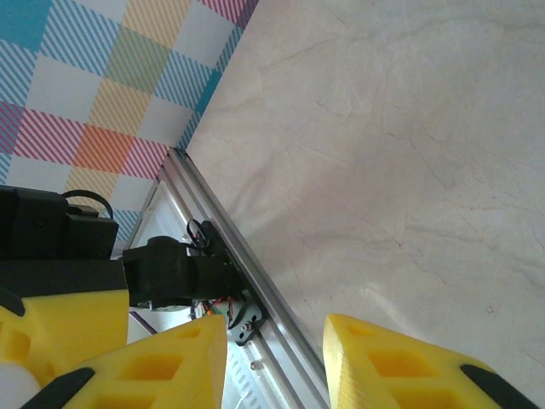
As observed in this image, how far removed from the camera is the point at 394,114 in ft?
1.12

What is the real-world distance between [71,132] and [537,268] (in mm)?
643

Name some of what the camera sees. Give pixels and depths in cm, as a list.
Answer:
- table (383, 128): 35.0 cm

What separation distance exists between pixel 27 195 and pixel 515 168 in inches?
12.81

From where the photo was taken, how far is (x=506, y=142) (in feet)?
0.89

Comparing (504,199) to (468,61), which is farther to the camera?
(468,61)

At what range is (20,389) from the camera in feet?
0.28

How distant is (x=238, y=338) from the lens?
1.480 ft

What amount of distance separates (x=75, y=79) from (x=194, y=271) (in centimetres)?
36.1

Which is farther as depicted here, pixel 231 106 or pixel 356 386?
pixel 231 106

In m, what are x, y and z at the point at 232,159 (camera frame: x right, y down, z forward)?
(-0.056, -0.072, 0.529)

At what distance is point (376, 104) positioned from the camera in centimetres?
35.9

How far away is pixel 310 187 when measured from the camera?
41.0cm

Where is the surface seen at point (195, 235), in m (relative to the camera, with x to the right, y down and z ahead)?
(-0.119, 0.049, 0.545)

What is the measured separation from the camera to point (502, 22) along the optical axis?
282 millimetres

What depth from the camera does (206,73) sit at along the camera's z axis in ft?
2.05

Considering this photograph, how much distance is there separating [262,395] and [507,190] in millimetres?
357

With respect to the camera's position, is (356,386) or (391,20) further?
(391,20)
